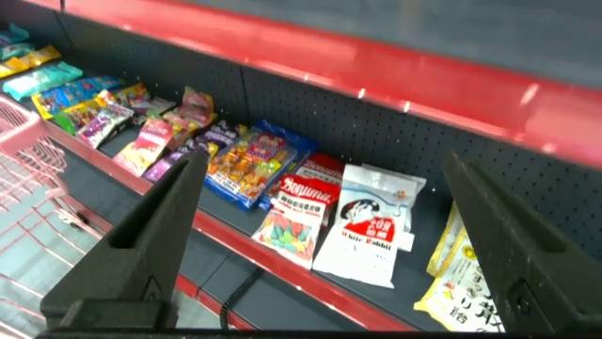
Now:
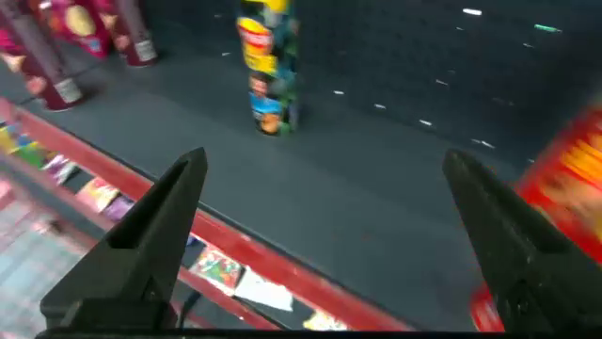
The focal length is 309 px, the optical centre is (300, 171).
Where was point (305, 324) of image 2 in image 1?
[415, 307]
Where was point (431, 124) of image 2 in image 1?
out of view
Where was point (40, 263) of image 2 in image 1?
[61, 256]
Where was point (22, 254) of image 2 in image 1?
[42, 247]
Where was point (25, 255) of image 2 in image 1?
[46, 248]
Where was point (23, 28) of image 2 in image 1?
out of view
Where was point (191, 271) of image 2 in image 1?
[254, 241]
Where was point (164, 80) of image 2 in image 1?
out of view
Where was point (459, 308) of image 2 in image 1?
out of view
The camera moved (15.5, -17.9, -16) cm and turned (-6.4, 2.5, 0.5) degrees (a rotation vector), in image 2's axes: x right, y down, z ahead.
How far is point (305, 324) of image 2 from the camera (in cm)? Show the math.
Same point in image 1: (415, 307)
Lens distortion: small
With the camera's turn undone = (415, 307) rotated by (6.4, -2.5, -0.5) degrees = (397, 265)
Shift in x = 397 - 305 = 92 px
Pixels from centre = 397 - 300 = 97 px
Depth = (focal length * move right - pixels from centre * move ahead) / shift = (309 * 15.5 - 97 * (-16)) / 92 = (4789.5 - (-1552)) / 92 = 6341.5 / 92 = 68.9 cm
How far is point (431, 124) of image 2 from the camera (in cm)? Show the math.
Same point in image 1: out of view, so can't triangulate
Depth ≈ 48.4 cm
